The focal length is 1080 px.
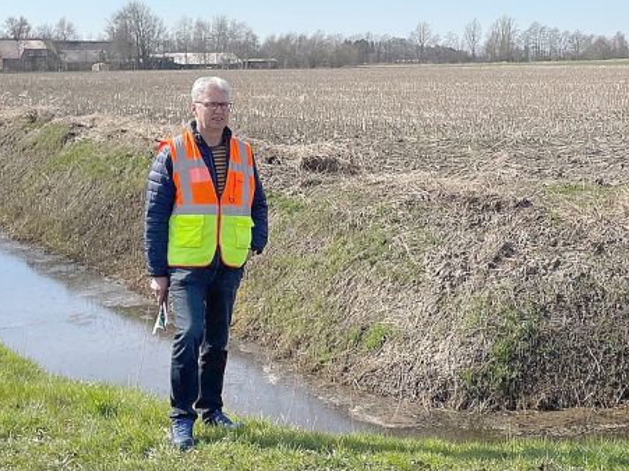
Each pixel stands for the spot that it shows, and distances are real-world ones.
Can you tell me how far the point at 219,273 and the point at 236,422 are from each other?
1.02 metres

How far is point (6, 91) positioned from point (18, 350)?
44207mm

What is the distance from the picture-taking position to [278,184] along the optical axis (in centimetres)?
1729

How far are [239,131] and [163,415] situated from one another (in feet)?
66.6

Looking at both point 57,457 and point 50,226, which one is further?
point 50,226

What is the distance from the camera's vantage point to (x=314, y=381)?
480 inches

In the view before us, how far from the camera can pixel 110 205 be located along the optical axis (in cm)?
2089

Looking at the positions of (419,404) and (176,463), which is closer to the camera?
(176,463)

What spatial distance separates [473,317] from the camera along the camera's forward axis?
11.4 meters

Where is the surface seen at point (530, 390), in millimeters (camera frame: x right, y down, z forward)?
(2216, 1595, 10907)

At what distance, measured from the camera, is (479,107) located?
1420 inches

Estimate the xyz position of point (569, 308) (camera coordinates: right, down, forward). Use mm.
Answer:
(2729, 783, 11363)

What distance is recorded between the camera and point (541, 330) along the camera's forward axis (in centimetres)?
1120

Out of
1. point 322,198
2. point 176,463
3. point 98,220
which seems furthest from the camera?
point 98,220

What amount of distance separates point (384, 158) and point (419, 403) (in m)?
10.2

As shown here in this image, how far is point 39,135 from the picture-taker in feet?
93.4

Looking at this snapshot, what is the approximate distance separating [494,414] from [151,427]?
4.65 metres

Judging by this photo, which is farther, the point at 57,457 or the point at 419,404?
the point at 419,404

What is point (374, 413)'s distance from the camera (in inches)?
431

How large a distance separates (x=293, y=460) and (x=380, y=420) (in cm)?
451

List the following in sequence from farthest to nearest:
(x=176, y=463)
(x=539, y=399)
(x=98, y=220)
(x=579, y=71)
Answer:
(x=579, y=71), (x=98, y=220), (x=539, y=399), (x=176, y=463)

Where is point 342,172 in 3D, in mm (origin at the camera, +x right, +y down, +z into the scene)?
(470, -1050, 17935)

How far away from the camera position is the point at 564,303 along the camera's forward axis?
1143 cm
